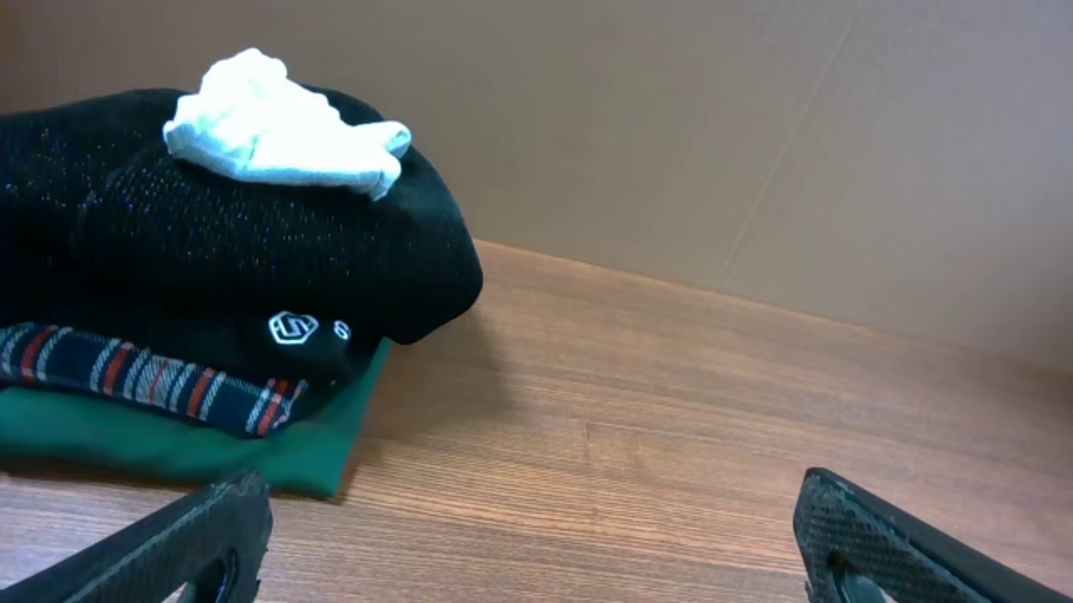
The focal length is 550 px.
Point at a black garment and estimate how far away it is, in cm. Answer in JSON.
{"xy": [195, 242], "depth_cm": 24.2}
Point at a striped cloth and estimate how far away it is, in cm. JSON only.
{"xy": [54, 357], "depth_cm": 25.4}
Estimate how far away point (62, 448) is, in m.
0.251
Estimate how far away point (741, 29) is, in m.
0.507
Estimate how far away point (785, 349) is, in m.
0.579
